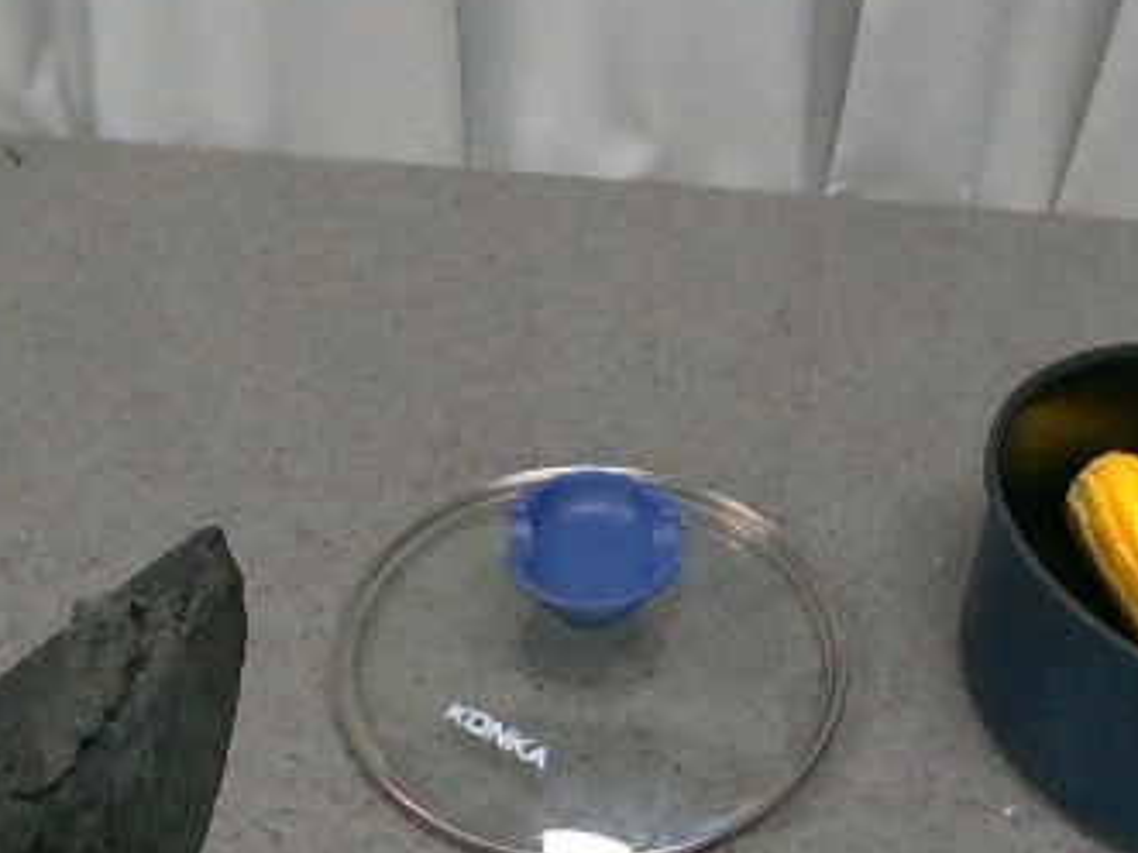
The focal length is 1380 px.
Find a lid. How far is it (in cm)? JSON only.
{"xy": [593, 672], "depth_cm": 45.5}
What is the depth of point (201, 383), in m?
0.576
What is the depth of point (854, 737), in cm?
44.2
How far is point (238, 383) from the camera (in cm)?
57.7
